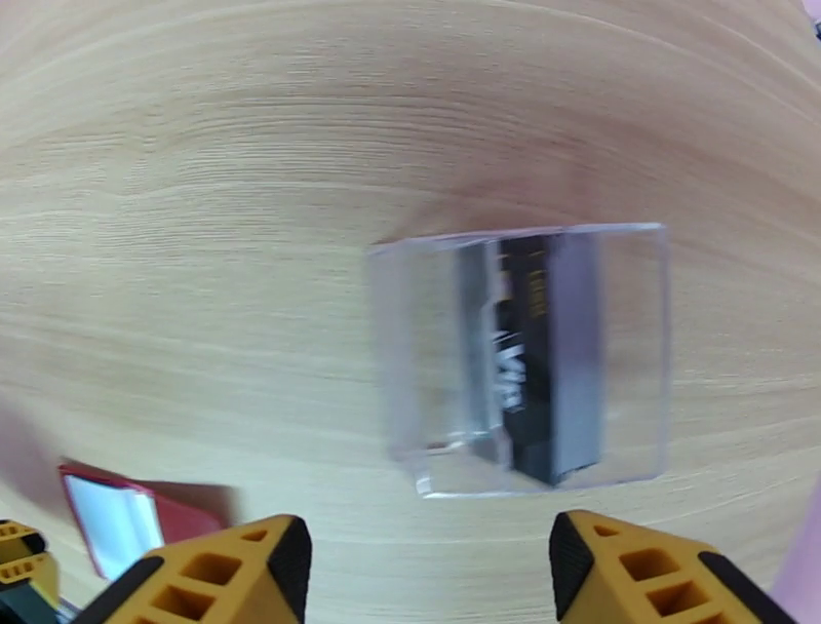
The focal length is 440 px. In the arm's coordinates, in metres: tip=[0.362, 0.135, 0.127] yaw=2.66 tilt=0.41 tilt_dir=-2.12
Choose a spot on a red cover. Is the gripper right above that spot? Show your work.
Red cover: pixel (181, 520)
Going straight down, the gripper lands at: (424, 405)
Error right in the image ~ -0.151 m
Error up in the image ~ -0.080 m
Image right, in the arm's axes = (cos(yaw), sin(yaw)) = (cos(2.66), sin(2.66)) = (-0.886, 0.463)
Image up, in the arm's axes = (-sin(yaw), cos(yaw)) = (-0.463, -0.886)
Move = error right * image right + error up * image up = -0.151 * (-0.886, 0.463) + (-0.080) * (-0.463, -0.886) = (0.171, 0.001) m
Goal = tip + move = (0.362, 0.135) + (0.171, 0.001) = (0.533, 0.136) m
Length of the move = sqrt(0.171**2 + 0.001**2) = 0.171 m
Lined up (within 0.02 m)? 0.171 >= 0.02, so no
